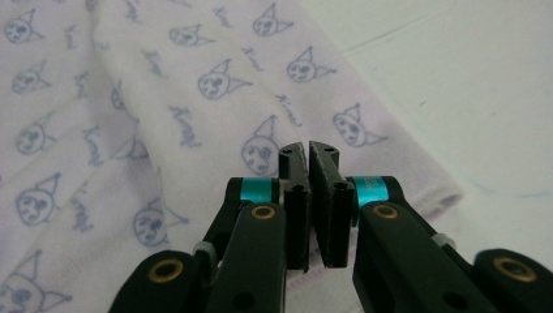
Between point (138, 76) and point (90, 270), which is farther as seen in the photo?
point (138, 76)

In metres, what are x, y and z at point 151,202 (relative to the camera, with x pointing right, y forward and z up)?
(-0.064, 0.147, -0.024)

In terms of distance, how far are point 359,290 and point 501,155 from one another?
0.14 metres

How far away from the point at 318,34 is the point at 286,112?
2.76 inches

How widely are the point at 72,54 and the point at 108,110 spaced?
0.07 m

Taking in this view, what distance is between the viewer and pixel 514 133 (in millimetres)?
159

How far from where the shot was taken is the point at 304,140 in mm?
164

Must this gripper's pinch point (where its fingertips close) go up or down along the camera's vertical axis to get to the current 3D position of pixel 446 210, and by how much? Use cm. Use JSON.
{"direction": "down", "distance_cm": 2.1}

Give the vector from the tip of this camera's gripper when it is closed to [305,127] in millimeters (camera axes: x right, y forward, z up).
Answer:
(9, 57, 24)

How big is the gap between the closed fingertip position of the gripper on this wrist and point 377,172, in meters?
0.06

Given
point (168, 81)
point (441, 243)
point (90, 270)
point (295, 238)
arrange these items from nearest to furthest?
1. point (441, 243)
2. point (295, 238)
3. point (90, 270)
4. point (168, 81)

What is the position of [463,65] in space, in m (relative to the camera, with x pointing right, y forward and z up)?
(0.122, 0.183, 0.059)

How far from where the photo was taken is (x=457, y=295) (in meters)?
0.05

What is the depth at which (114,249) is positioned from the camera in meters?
0.14

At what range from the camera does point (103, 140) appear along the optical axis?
175mm

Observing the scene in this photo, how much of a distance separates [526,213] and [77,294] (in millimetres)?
223

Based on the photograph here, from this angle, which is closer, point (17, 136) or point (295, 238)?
point (295, 238)

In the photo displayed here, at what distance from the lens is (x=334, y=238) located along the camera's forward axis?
0.272 feet

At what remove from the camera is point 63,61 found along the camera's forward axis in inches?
8.25

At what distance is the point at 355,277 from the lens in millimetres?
75

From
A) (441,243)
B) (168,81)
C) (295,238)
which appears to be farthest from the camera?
(168,81)

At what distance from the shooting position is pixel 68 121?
18.4cm

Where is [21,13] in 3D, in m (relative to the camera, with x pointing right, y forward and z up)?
(-0.216, 0.240, 0.121)

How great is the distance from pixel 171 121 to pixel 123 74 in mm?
49

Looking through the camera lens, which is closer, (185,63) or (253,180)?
(253,180)

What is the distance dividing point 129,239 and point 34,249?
41 millimetres

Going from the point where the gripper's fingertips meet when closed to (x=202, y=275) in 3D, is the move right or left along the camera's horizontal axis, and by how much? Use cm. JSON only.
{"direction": "left", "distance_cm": 2.4}
